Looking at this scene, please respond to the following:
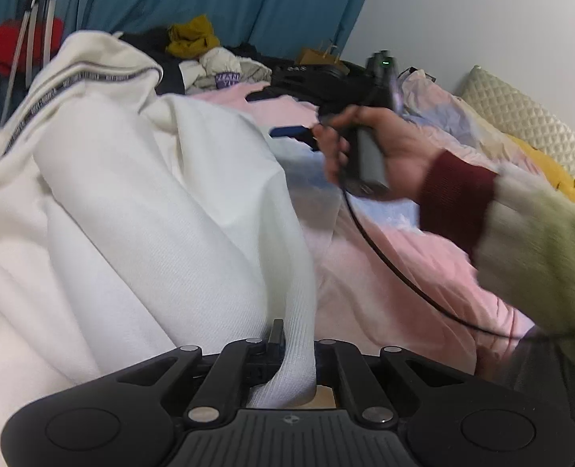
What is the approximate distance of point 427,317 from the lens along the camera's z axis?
1.039ft

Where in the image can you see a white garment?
(137, 219)

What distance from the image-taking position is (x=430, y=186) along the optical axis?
0.237m

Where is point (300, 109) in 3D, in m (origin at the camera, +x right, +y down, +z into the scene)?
(0.030, -0.299, 0.672)

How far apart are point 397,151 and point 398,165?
0.044ft

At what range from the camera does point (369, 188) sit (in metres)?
0.252

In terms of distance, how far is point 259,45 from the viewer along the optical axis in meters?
1.499

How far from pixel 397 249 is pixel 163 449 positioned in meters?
0.385

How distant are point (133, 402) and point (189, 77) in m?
1.128

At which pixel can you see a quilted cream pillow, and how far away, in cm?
(528,119), 99.9 cm

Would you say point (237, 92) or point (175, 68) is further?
point (175, 68)

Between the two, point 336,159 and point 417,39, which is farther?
point 417,39

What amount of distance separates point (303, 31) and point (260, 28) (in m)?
0.326

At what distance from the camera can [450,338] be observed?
307 millimetres

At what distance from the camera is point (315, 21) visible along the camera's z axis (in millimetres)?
1556

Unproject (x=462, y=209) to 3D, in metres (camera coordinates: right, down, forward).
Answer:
(0.151, -0.023, 0.225)

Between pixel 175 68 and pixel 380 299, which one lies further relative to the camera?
pixel 175 68

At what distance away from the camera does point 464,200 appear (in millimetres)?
223

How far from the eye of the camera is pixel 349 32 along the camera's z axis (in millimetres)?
1667
